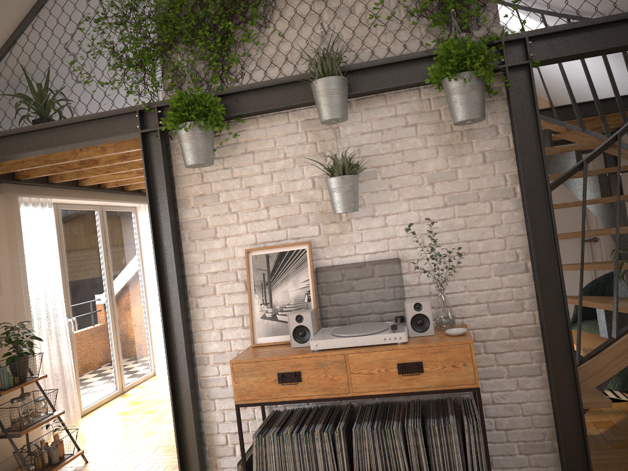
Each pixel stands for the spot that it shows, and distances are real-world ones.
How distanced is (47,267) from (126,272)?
1.88 metres

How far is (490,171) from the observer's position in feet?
10.1

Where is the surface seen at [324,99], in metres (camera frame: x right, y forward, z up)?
(0.06, 3.01, 0.63)

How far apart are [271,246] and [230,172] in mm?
541

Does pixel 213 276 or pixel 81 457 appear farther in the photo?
pixel 81 457

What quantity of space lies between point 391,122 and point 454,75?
1.60 feet

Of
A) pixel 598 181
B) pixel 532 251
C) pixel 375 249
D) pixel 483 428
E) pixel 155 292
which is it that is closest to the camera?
pixel 483 428

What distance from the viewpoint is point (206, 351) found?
3.41 m

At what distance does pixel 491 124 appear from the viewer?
10.1ft

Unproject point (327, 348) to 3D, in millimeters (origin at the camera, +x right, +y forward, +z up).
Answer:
(72, 2831, -710)

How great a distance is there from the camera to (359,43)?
3.25 m

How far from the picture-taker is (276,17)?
11.0 feet

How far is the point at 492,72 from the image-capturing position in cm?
287

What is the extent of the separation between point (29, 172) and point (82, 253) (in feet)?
5.22

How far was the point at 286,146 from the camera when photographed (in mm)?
3327

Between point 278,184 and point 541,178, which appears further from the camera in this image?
point 278,184

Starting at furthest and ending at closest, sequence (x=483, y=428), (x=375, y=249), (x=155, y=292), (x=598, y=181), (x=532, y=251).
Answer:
(x=155, y=292) → (x=598, y=181) → (x=375, y=249) → (x=532, y=251) → (x=483, y=428)

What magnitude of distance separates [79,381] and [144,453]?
1.72 metres

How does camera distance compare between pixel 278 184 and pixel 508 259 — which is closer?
pixel 508 259

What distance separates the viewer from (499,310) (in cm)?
307

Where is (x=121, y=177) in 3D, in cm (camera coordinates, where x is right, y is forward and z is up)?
(-195, 550, 35)

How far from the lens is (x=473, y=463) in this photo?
8.71ft

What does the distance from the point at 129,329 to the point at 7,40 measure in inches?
160
